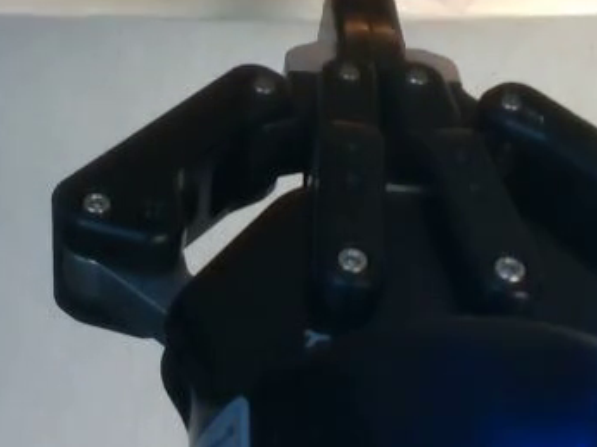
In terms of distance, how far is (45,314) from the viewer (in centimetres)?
52.4

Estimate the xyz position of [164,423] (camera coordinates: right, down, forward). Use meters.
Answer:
(-0.071, 0.107, 0.561)

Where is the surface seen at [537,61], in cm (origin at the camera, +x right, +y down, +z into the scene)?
(10.7, -7.4, 48.6)

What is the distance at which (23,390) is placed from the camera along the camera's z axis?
543mm

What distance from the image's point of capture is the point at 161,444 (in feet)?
1.857

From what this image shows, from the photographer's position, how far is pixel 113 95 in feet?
1.557

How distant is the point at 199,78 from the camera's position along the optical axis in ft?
1.556

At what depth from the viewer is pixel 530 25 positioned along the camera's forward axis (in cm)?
47.8

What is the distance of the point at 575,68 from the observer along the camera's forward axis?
490 millimetres

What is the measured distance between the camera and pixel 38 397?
0.546 meters

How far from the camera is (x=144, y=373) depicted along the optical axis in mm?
545
